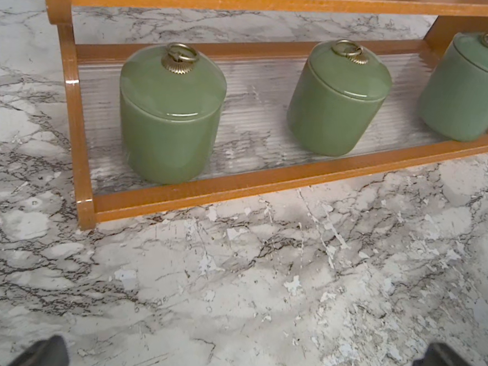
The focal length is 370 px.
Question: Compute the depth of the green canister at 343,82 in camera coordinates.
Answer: Approximately 299 mm

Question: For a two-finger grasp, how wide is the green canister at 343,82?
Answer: Approximately 70 mm

